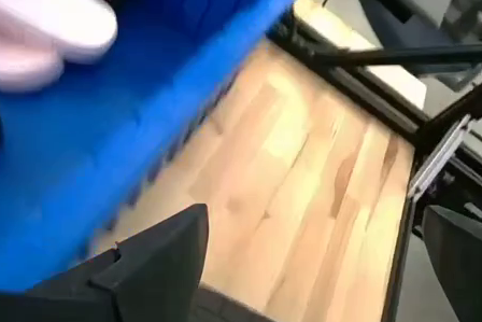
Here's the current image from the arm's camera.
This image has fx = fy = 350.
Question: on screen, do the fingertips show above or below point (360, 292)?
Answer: The fingertips appear above point (360, 292) in the photo.

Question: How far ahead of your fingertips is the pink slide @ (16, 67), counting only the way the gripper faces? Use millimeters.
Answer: Close to 221mm.

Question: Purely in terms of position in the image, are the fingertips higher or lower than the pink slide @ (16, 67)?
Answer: The fingertips are lower in the image.

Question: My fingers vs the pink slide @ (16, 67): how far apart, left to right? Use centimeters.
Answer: 25.2cm to the left to line up with the pink slide @ (16, 67).

